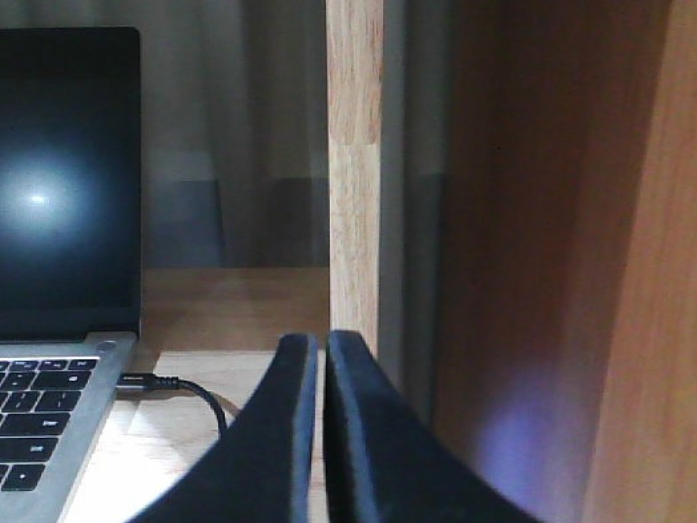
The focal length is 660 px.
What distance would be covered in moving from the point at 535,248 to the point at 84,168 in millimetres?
327

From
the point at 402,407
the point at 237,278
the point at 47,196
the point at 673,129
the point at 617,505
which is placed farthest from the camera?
the point at 237,278

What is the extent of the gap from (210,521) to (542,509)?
39.0cm

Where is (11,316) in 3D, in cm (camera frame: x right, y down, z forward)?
(-23.6, 3.8, 45.7)

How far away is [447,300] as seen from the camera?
0.742 meters

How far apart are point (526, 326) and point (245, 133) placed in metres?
0.317

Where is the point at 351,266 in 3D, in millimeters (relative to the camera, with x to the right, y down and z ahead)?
(1, 2, 259)

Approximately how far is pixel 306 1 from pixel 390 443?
1.926 ft

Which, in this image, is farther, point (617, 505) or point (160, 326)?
point (160, 326)

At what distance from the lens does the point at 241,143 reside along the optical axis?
63.6cm

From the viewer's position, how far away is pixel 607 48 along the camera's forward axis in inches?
14.31

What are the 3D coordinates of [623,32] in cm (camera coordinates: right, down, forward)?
(14.3, -12.0, 34.6)

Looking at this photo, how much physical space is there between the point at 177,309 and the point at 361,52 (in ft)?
1.031

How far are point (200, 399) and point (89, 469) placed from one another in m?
0.074

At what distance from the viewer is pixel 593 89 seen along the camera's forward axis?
1.247 feet

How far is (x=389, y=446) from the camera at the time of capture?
0.082 metres

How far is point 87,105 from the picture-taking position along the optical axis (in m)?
0.458

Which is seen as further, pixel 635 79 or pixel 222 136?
pixel 222 136

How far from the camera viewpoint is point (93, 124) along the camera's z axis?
1.509 ft

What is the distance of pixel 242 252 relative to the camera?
66.8cm

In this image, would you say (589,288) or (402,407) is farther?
(589,288)

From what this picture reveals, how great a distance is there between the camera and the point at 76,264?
460mm

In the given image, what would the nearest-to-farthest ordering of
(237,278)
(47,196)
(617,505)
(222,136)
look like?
(617,505) → (47,196) → (237,278) → (222,136)
